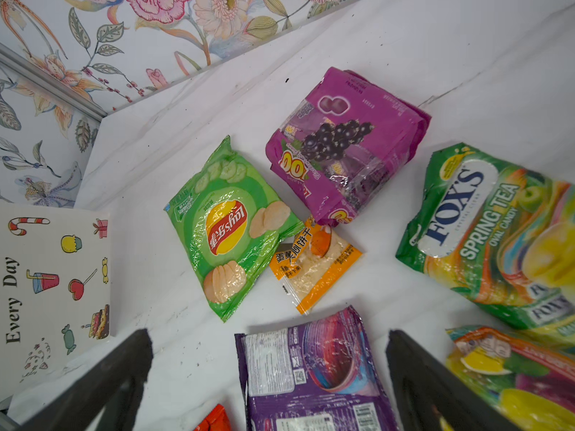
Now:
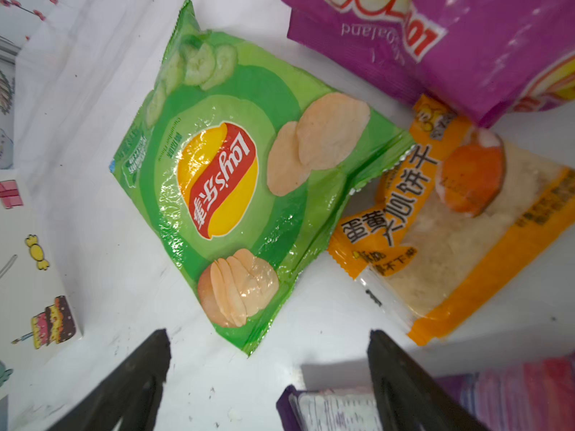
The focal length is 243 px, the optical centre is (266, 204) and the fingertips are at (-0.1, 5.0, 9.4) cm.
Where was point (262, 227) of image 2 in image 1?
[242, 251]
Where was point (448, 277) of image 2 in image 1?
[311, 281]
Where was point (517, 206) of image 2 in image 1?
[334, 256]
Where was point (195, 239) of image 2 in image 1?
[208, 254]
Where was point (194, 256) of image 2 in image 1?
[205, 263]
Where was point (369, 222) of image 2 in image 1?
[286, 255]
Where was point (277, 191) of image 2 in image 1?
[252, 235]
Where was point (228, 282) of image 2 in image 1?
[221, 278]
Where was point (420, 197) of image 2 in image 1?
[303, 247]
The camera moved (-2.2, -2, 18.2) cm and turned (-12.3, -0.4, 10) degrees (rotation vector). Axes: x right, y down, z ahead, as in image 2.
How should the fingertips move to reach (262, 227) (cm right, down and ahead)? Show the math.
Match in image 1: (242, 251)
Lens distortion: small, but non-square pixels can throw off triangulation
Depth by eye ≈ 15.1 cm
Right of the camera = (x - centre x) × depth / focal length = (262 - 266) × 15.1 / 243 = -0.2 cm
Down from the camera = (y - centre y) × depth / focal length = (227 - 204) × 15.1 / 243 = 1.4 cm
From the fingertips = (right, down, depth) - fingertips = (-0.2, 1.4, 15.1) - (-0.1, 5.0, 9.4) = (-0.1, -3.6, 5.7) cm
Is that point where the fingertips would close? no
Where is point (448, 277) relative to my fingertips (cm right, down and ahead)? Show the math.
Match in image 1: (311, 281)
Lens distortion: small
Corrected for the turn = (311, 281) rotated by (12.3, 0.4, -10) degrees = (319, 218)
Parallax in x = 319 - 448 = -129 px
Pixels from centre = 319 - 266 = 53 px
Depth = (focal length × move right - pixels from centre × move ahead) / parallax = (243 × (-2.2) - 53 × 18.2) / (-129) = (-534.6 - 964.6) / (-129) = -1499.2 / (-129) = 11.6 cm
Right of the camera ≈ 8.7 cm
Down from the camera ≈ 3.3 cm
From the fingertips = (right, down, depth) - fingertips = (8.7, 3.3, 11.6) - (-0.1, 5.0, 9.4) = (8.8, -1.7, 2.2) cm
Is that point where the fingertips would close? no
